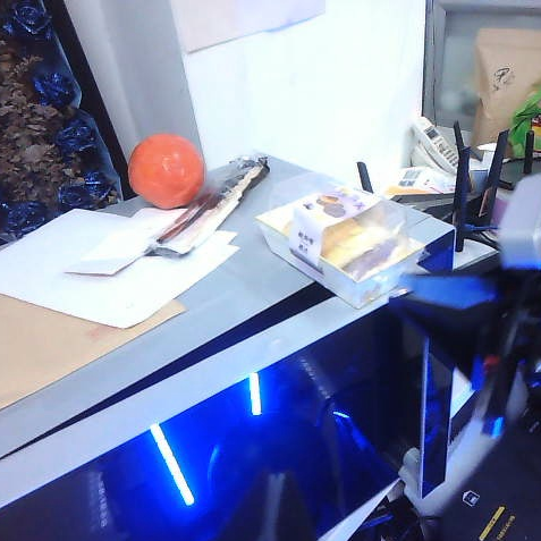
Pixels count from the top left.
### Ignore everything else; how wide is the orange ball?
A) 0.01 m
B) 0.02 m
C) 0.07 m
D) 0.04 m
C

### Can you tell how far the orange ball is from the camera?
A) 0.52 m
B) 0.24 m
A

